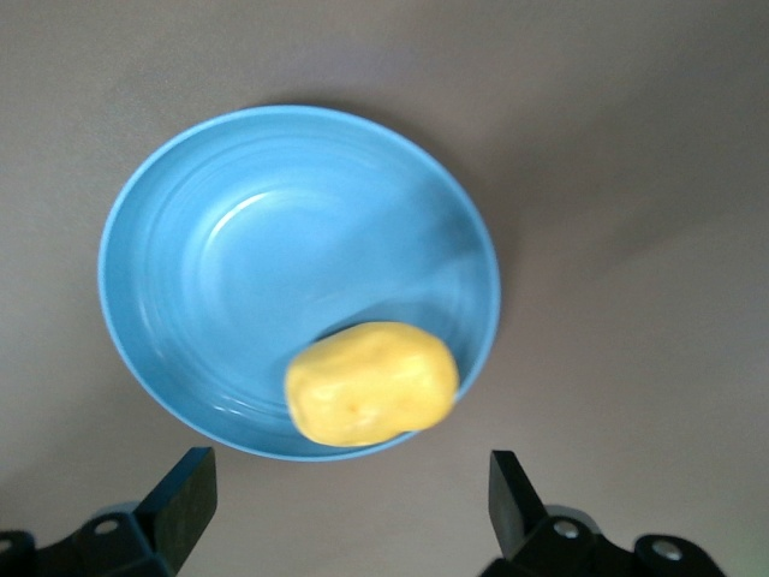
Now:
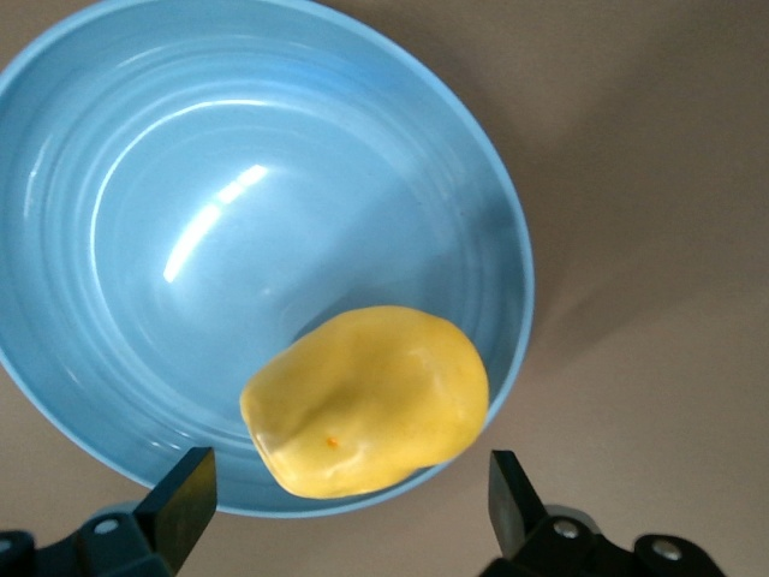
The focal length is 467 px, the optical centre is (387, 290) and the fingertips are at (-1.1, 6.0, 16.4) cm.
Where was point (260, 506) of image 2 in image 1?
[297, 453]
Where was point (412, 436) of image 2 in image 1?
[406, 411]
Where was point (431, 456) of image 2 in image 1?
[416, 424]
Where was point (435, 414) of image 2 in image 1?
[424, 397]
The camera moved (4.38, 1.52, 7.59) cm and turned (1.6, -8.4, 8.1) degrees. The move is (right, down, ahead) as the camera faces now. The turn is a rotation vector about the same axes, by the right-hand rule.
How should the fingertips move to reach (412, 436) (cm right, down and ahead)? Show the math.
In image 1: (406, 411)
Lens distortion: small
Corrected for the turn = (406, 411) rotated by (-1.6, 8.4, -8.1) degrees = (494, 419)
Disparity in x = 494 - 412 = 82 px
Pixels from centre = 494 - 387 = 107 px
Depth = (focal length * move right - pixels from centre * move ahead) / disparity = (467 * 4.38 - 107 * 7.59) / 82 = (2045.46 - 812.13) / 82 = 1233.33 / 82 = 15.0 cm
Right of the camera = (x - centre x) * depth / focal length = (412 - 387) * 15.0 / 467 = 0.8 cm
Down from the camera = (y - centre y) * depth / focal length = (436 - 290) * 15.0 / 467 = 4.7 cm
From the fingertips = (right, down, depth) - fingertips = (0.8, 4.7, 15.0) - (-1.1, 6.0, 16.4) = (1.9, -1.3, -1.4) cm
Between the fingers? maybe
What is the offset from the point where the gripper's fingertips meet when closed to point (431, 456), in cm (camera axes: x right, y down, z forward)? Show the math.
In image 1: (416, 424)
Lens distortion: small
Corrected for the turn = (416, 424) rotated by (-1.6, 8.4, -8.1) degrees = (507, 431)
Disparity in x = 507 - 431 = 76 px
Pixels from centre = 507 - 387 = 120 px
Depth = (focal length * move right - pixels from centre * move ahead) / disparity = (467 * 4.38 - 120 * 7.59) / 76 = (2045.46 - 910.8) / 76 = 1134.66 / 76 = 14.9 cm
Right of the camera = (x - centre x) * depth / focal length = (431 - 387) * 14.9 / 467 = 1.4 cm
Down from the camera = (y - centre y) * depth / focal length = (456 - 290) * 14.9 / 467 = 5.3 cm
From the fingertips = (right, down, depth) - fingertips = (1.4, 5.3, 14.9) - (-1.1, 6.0, 16.4) = (2.5, -0.7, -1.5) cm
Between the fingers? maybe
